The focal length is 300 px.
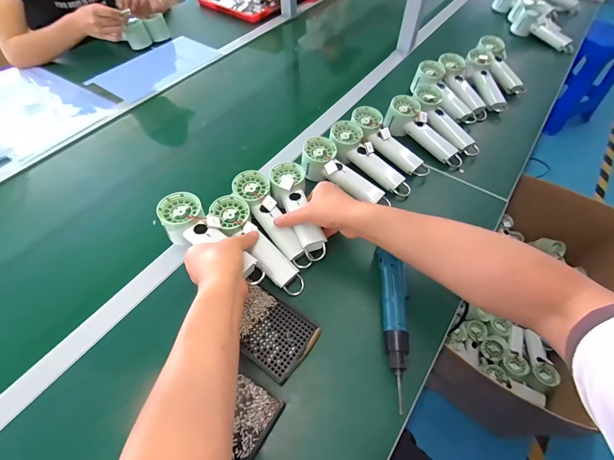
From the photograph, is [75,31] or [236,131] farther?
[236,131]

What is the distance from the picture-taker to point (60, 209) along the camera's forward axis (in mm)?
1051

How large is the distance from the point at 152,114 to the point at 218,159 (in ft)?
1.049

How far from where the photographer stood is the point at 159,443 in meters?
0.235

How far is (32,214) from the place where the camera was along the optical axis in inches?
38.30

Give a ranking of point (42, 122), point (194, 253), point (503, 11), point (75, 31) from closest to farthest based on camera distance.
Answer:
1. point (194, 253)
2. point (75, 31)
3. point (42, 122)
4. point (503, 11)

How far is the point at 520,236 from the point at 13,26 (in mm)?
1823

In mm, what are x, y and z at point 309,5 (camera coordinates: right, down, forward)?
(8, -842, 1123)

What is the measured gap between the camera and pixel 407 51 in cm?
88.8

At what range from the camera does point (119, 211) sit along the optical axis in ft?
3.984

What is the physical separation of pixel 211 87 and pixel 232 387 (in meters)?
1.275

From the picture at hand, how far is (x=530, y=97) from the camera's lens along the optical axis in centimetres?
102.9

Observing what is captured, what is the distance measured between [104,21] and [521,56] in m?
1.308

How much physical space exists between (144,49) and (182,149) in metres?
0.463

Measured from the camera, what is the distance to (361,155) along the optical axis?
1.916 ft

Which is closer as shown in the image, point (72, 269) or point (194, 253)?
point (194, 253)

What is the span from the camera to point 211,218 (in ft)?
1.497

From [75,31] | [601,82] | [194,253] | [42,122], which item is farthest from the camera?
[601,82]

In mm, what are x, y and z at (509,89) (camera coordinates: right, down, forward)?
(515, -358, 760)

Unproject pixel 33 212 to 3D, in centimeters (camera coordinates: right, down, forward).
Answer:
(-89.2, -5.7, 97.3)

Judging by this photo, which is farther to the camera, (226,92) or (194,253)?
(226,92)

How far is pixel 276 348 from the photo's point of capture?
40.6 centimetres

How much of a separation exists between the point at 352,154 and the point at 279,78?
0.850 metres
